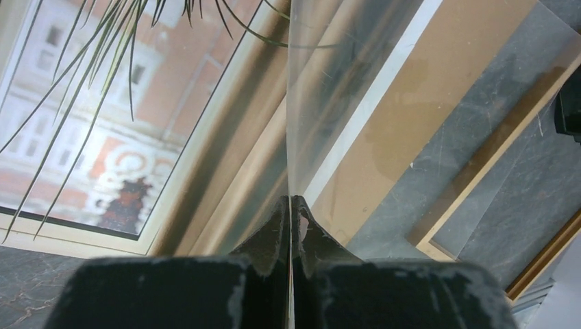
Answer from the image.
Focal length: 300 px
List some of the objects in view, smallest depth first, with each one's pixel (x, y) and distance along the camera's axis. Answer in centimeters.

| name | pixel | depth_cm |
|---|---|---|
| window | [53, 37] | 16.1 |
| window | [45, 60] | 16.3 |
| green plant | [114, 37] | 17.1 |
| window | [138, 70] | 18.3 |
| wooden frame | [547, 85] | 36.3 |
| wooden frame | [545, 256] | 60.6 |

